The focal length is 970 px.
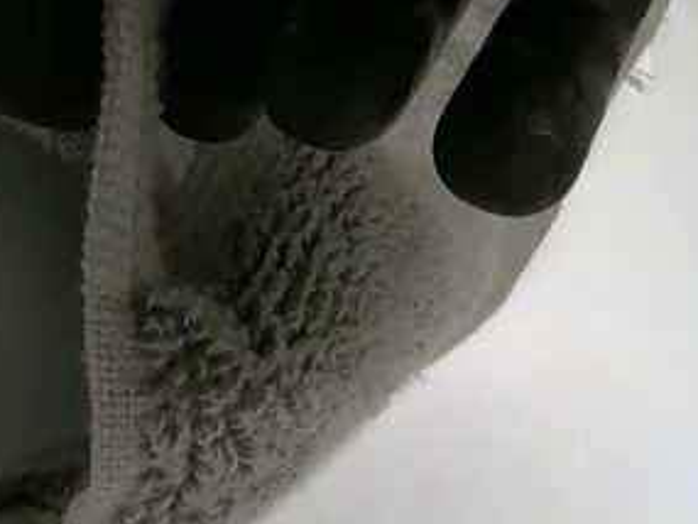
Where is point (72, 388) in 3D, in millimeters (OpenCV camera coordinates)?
(-42, 19, 143)

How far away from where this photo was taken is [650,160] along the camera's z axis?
1.194ft

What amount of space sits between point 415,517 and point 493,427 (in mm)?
36

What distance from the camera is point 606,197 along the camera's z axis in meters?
0.318

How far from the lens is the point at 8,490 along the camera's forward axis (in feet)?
0.428

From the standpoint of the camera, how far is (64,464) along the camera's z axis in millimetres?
137

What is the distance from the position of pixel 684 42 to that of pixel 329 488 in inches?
14.64

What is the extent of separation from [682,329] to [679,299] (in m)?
0.014

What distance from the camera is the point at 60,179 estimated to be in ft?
0.518

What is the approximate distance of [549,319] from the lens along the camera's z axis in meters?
0.249

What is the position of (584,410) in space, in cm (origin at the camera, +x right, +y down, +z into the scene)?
(5.5, 3.5, 24.0)

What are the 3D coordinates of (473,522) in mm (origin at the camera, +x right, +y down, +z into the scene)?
(24, 51, 195)

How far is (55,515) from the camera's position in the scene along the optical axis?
0.437 feet

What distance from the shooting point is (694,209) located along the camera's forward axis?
36.5cm

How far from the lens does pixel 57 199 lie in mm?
156
